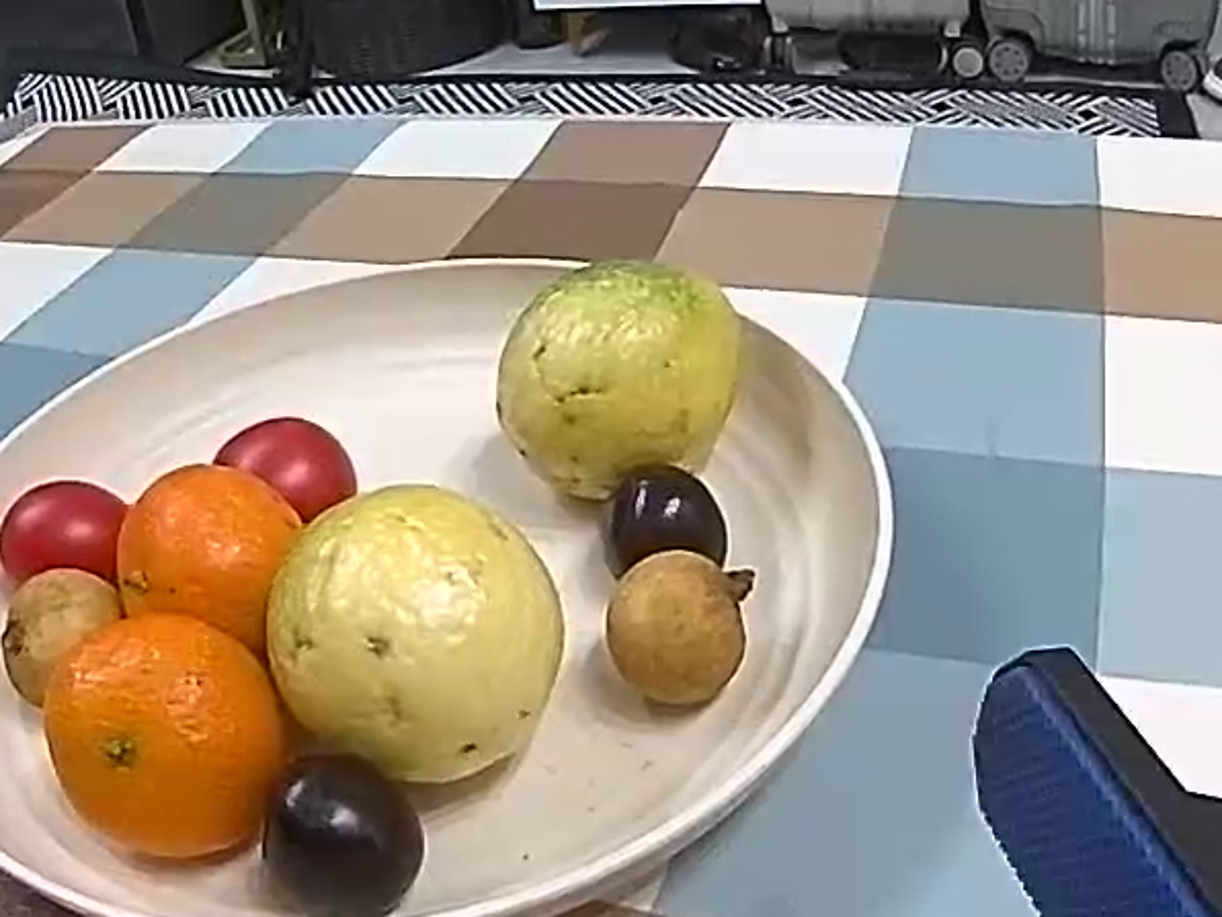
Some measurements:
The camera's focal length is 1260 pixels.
Suppose the image is cut in two down the middle and only the left piece is saved. Is the tomato at (294, 456) in the saved piece? Answer: yes
If the photo were read like a map with north at the top, which of the large green fruit at (406, 614) or the tomato at (294, 456) would be further south? Answer: the large green fruit
To slide the orange at (169, 735) toward the large green fruit at (406, 614), which way should I push it, right or left, from the camera's view? Answer: right
